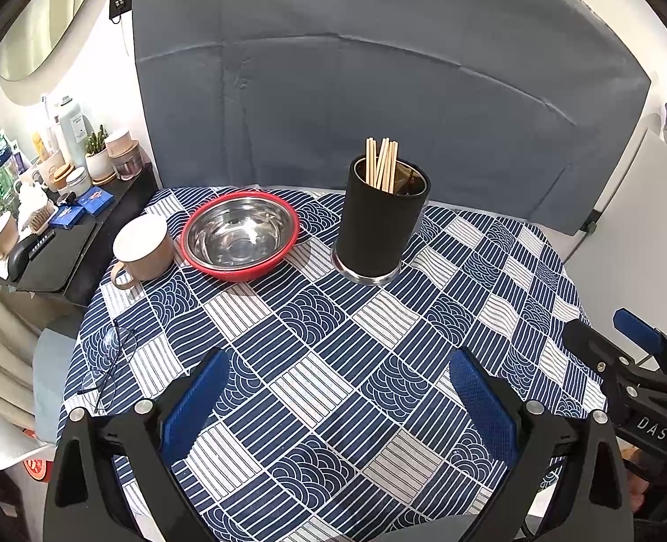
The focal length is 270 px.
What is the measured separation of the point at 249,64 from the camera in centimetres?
34.1

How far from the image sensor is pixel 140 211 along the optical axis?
0.468 meters

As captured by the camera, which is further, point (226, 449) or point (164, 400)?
point (226, 449)

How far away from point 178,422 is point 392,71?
495mm

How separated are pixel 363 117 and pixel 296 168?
0.548 ft

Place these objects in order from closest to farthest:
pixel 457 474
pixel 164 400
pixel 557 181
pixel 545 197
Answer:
pixel 164 400, pixel 457 474, pixel 557 181, pixel 545 197

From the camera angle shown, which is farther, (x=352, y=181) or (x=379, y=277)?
(x=379, y=277)

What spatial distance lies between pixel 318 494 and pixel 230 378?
17.2 centimetres

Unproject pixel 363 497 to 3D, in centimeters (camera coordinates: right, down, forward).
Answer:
(3.2, 25.1, 22.4)

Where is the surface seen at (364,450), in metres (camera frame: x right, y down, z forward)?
(0.034, 0.205, 0.263)

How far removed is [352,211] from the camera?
34.6cm

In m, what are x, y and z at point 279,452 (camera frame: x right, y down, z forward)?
(-0.061, 0.202, 0.251)

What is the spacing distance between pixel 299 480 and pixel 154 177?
63.5cm

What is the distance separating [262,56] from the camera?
331mm

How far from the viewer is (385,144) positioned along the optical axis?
13.80 inches

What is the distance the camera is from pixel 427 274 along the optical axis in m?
0.435

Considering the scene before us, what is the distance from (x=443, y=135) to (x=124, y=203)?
0.628 metres

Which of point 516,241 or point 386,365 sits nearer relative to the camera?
point 386,365

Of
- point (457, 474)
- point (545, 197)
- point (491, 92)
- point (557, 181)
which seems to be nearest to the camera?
point (457, 474)

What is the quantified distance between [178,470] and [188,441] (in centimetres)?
25.7

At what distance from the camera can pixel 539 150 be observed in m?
0.434

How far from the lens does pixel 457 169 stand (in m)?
0.502

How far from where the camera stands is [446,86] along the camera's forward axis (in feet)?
1.199
